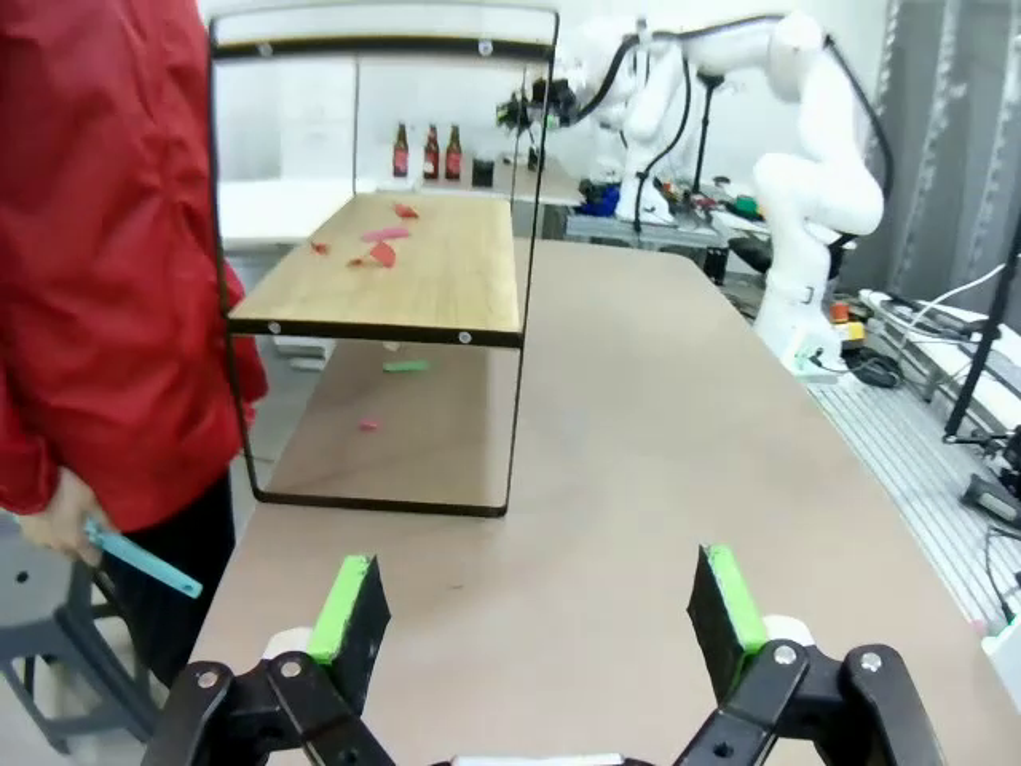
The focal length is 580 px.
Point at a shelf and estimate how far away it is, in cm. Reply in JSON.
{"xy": [455, 280], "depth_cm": 44.1}
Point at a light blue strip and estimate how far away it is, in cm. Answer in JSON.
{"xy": [144, 559], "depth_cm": 53.2}
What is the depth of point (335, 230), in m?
0.528
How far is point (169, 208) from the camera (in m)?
0.481
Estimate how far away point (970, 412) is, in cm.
86.3
